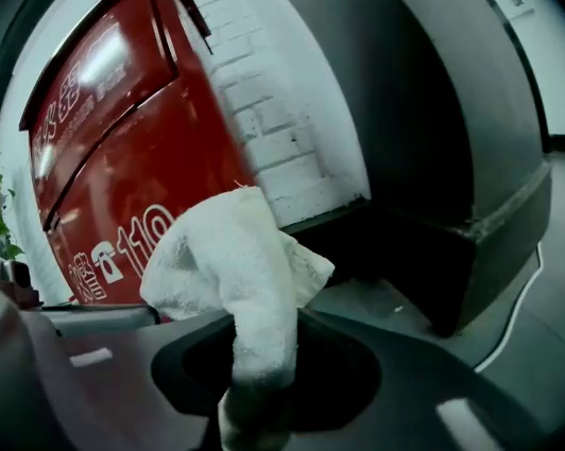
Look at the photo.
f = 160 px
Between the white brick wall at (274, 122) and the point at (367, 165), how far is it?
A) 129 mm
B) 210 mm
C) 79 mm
B

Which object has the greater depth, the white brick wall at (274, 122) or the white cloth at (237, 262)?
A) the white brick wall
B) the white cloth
A

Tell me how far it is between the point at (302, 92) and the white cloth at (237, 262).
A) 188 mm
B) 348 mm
B

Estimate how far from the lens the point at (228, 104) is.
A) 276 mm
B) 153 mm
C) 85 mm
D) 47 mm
A

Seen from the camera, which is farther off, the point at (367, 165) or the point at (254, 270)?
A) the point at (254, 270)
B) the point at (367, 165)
B

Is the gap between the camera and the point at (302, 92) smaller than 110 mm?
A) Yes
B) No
B

